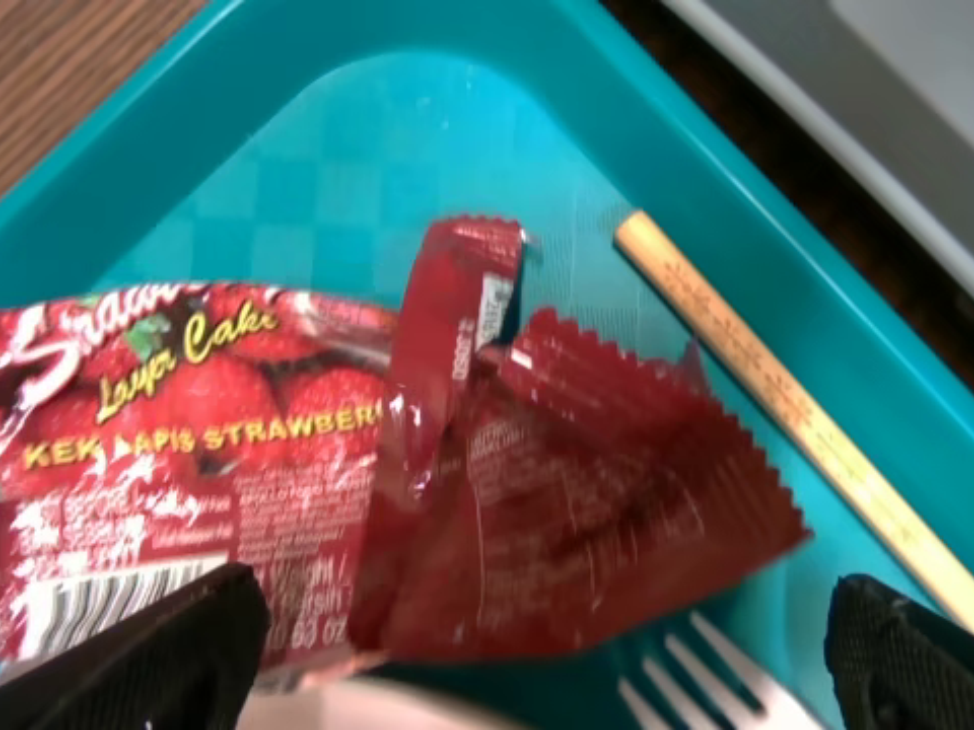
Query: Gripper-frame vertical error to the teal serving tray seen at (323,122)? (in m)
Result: up: 0.06
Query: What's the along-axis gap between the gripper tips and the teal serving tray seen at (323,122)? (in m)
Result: 0.06
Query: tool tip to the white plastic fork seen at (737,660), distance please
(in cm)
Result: 4
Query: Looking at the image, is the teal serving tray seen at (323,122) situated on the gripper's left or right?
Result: left
